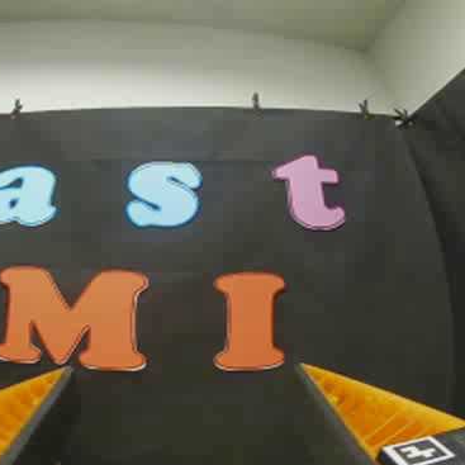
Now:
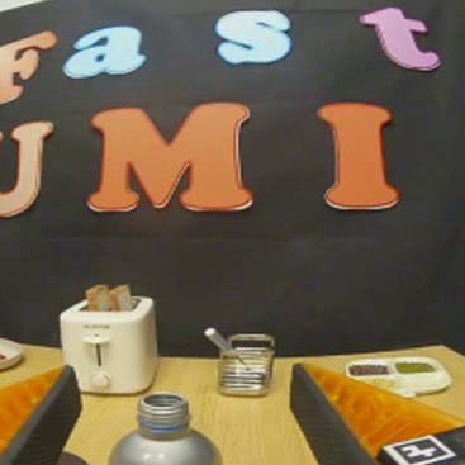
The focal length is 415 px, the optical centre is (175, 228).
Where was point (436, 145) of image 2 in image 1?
[328, 306]
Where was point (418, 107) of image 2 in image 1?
[316, 266]
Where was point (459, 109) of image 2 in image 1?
[357, 268]
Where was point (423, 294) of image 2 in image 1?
[304, 442]
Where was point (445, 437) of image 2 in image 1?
on the gripper
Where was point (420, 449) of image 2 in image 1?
on the gripper
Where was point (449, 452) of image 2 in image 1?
on the gripper
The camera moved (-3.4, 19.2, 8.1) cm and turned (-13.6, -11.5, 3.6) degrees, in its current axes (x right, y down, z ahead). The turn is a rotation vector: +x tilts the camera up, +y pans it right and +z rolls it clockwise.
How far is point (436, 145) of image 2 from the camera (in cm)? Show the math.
Match in image 1: (328, 306)
Lens distortion: too large to triangulate
Depth by eye ≈ 82.2 cm
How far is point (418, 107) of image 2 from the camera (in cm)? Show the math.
Match in image 1: (316, 266)
Lens distortion: too large to triangulate
Depth by eye ≈ 83.6 cm
